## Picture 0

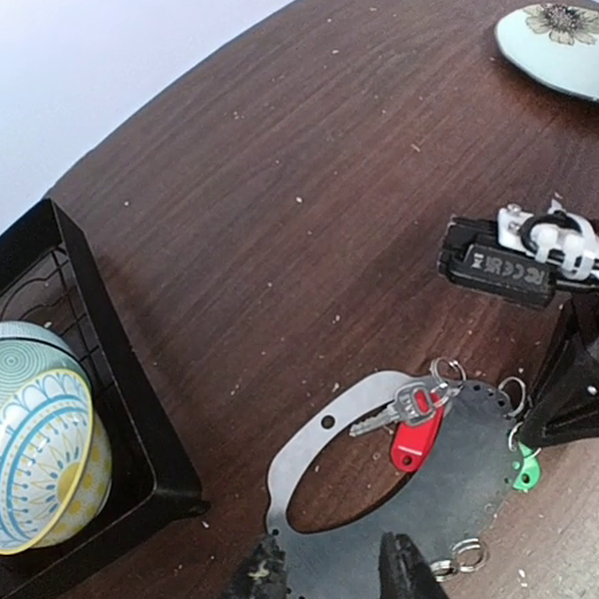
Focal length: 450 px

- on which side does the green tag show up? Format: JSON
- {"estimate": "right"}
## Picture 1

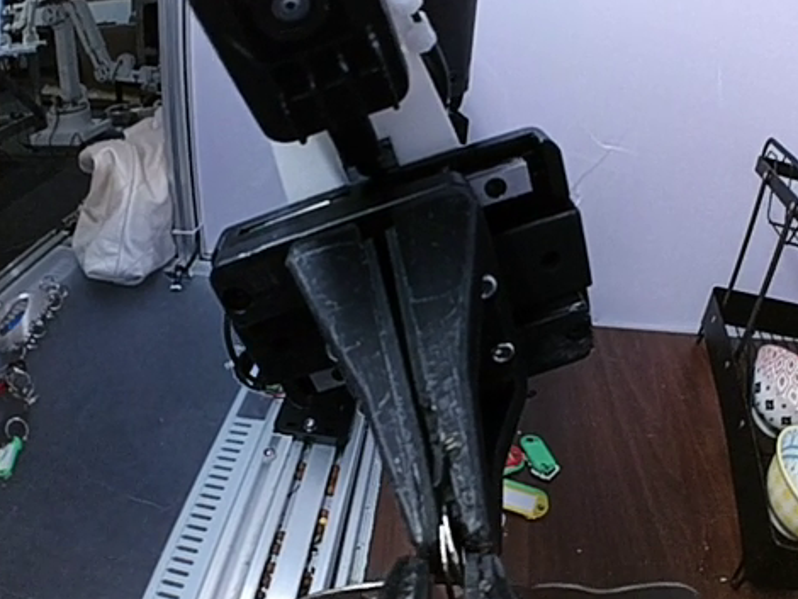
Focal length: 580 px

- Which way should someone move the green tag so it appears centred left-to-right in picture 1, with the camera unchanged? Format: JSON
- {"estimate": "left"}
